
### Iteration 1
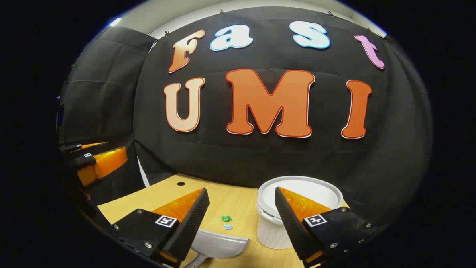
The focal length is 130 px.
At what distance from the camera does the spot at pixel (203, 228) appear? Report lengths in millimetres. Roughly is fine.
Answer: 298 mm
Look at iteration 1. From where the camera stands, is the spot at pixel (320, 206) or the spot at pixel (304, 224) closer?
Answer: the spot at pixel (304, 224)

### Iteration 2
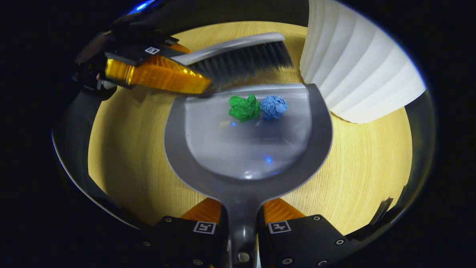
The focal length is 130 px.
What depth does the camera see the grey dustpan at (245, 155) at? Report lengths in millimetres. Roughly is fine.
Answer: 155 mm
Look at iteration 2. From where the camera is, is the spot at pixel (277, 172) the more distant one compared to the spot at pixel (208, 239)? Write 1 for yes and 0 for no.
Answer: 1

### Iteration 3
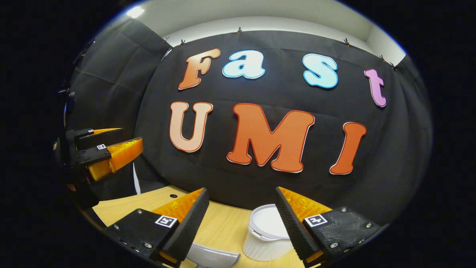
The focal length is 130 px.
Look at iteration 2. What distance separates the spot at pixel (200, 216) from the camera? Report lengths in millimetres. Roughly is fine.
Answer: 76 mm
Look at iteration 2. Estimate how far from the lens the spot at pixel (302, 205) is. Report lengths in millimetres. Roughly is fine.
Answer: 150 mm
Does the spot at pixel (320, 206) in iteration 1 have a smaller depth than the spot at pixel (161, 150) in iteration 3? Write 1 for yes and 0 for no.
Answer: 1
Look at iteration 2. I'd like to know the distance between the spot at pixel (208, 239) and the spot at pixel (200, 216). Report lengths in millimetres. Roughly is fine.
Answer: 31 mm
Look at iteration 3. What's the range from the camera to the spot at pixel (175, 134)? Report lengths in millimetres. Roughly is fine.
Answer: 584 mm
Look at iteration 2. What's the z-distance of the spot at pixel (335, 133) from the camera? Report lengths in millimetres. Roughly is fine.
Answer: 171 mm
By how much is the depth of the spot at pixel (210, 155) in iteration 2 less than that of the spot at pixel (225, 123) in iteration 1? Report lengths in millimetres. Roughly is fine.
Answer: 353 mm
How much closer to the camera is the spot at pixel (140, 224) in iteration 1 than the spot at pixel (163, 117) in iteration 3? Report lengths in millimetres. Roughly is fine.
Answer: 573 mm
